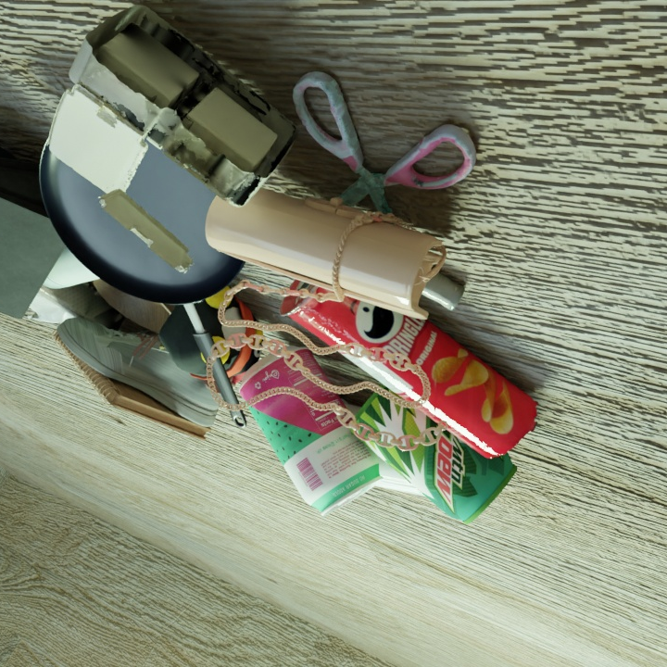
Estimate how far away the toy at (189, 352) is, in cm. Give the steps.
Opposite edges: (158, 332), (249, 332)
Real size across the view ≈ 9.8 cm
Size in the image = 249 - 158 = 91 px
Focal length ≈ 850 px
Distance = focal length · real size / size in the image = 850 · 9.8 / 91 = 91.5 cm
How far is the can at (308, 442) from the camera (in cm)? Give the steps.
Opposite edges: (265, 356), (352, 499)
Real size across the view ≈ 17.5 cm
Size in the image = √((352 - 265)² + (499 - 356)²) = 167 px
Distance = focal length · real size / size in the image = 850 · 17.5 / 167 = 89.1 cm
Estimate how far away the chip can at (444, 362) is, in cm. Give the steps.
Opposite edges: (290, 296), (510, 450)
Real size across the view ≈ 23.1 cm
Size in the image = √((510 - 290)² + (450 - 296)²) = 269 px
Distance = focal length · real size / size in the image = 850 · 23.1 / 269 = 73.0 cm
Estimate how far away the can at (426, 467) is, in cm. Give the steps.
Opposite edges: (356, 414), (505, 487)
Real size across the view ≈ 15.9 cm
Size in the image = √((505 - 356)² + (487 - 414)²) = 166 px
Distance = focal length · real size / size in the image = 850 · 15.9 / 166 = 81.4 cm
